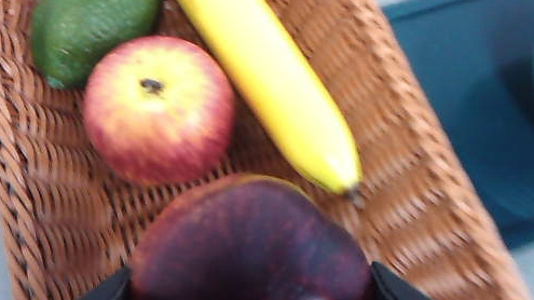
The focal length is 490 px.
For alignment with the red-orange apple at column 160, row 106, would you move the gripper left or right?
The red-orange apple at column 160, row 106? left.
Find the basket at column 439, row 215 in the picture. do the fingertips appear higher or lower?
The fingertips are lower in the picture.
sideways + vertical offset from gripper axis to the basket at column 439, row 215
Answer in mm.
The in-plane displacement from the gripper axis to the basket at column 439, row 215 amounts to 83 mm to the right and 30 mm down.
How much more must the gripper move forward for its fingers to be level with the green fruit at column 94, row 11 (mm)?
Looks like 149 mm.
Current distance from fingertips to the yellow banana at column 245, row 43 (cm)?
It measures 15.4 cm.
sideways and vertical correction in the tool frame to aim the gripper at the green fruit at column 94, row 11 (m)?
Go 0.080 m to the left and 0.055 m up.
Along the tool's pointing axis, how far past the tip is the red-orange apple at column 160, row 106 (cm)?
Something like 10.1 cm.
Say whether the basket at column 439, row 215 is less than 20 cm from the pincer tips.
yes
